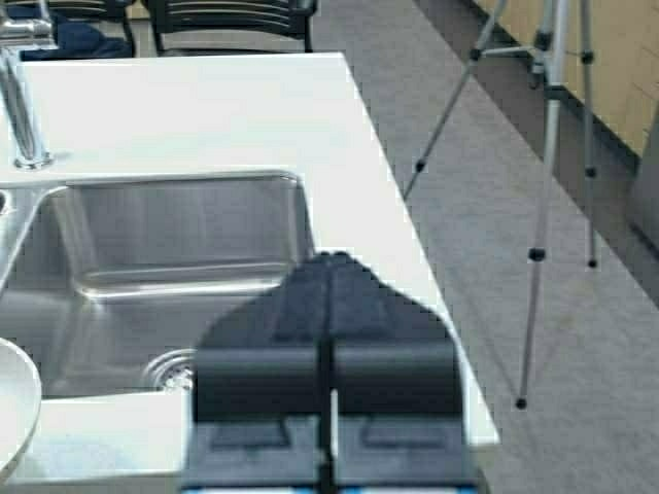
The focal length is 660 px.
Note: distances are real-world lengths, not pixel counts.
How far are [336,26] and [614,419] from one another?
299.0 cm

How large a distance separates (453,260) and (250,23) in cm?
93.2

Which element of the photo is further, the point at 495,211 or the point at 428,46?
the point at 428,46

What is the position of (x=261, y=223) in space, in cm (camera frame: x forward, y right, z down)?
(85.6, -12.5, -1.0)

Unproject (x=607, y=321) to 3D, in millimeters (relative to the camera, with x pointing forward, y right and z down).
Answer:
(1851, 700, 254)

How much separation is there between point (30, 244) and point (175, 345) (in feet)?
0.662

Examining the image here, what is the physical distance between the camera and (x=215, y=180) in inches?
33.92

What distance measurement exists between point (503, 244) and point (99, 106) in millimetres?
1412

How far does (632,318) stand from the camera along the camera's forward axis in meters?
1.856

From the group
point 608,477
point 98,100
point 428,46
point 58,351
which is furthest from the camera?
point 428,46

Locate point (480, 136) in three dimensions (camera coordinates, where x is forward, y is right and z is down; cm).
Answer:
(276.2, 51.3, -39.8)

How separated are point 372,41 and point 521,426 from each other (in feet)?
8.722

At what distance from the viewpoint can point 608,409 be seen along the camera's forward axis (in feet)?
5.245

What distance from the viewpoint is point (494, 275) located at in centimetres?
199.7

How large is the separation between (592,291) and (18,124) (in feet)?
5.325

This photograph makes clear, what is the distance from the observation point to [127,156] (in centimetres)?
90.5

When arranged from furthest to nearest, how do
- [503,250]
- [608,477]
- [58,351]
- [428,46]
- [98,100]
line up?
[428,46] > [503,250] > [608,477] > [98,100] > [58,351]

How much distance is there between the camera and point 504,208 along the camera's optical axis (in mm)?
2298

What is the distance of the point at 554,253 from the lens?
2107 millimetres

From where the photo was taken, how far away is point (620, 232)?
2.231 meters

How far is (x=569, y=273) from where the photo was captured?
6.639ft

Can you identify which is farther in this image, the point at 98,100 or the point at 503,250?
the point at 503,250

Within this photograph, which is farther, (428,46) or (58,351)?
(428,46)
